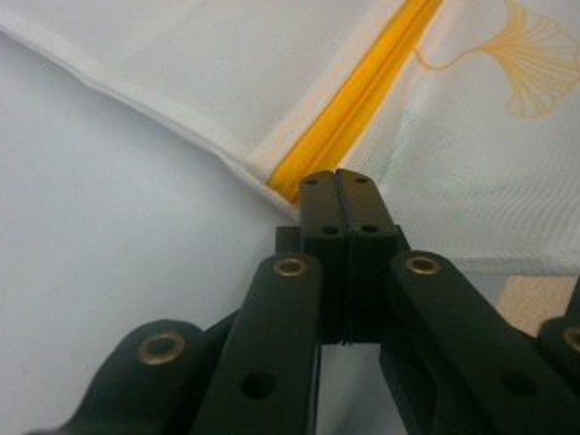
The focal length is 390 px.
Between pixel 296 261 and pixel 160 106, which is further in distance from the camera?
pixel 160 106

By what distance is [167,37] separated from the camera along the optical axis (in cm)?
14.5

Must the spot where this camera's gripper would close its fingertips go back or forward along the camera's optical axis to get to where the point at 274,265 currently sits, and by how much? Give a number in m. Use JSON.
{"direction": "back", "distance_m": 0.040}

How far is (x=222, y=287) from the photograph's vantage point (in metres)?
0.101

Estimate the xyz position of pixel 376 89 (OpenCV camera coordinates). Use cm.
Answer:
(2.6, -3.9, 11.9)

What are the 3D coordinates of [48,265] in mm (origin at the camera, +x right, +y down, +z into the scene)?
(-64, 13, 107)

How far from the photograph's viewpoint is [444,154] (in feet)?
0.348

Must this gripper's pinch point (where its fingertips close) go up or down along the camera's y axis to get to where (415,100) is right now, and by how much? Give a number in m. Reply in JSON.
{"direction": "up", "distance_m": 0.042}

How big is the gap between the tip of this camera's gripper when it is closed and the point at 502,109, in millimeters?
62

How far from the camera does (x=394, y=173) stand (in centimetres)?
10.5

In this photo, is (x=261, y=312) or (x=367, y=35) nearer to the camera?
(x=261, y=312)

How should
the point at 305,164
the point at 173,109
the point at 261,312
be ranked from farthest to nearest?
the point at 173,109 > the point at 305,164 > the point at 261,312

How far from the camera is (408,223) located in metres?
0.098

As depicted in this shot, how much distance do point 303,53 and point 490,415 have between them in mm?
121

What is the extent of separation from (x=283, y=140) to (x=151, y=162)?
0.043 metres

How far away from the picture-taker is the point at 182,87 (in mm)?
134

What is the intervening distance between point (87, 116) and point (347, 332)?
0.109 meters

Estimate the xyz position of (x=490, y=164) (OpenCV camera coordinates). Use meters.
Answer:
(0.055, -0.015, 0.104)

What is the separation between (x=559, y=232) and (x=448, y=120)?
0.042 m

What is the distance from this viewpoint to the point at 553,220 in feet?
0.308

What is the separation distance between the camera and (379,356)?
84mm

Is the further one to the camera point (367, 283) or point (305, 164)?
point (305, 164)

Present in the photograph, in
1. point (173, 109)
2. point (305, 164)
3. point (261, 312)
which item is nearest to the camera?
point (261, 312)

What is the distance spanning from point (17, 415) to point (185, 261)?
0.049 m

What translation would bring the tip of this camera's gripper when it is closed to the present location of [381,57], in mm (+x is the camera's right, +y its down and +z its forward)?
(15, -59, 15)

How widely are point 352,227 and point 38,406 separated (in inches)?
3.18

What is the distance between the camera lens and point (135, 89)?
132 millimetres
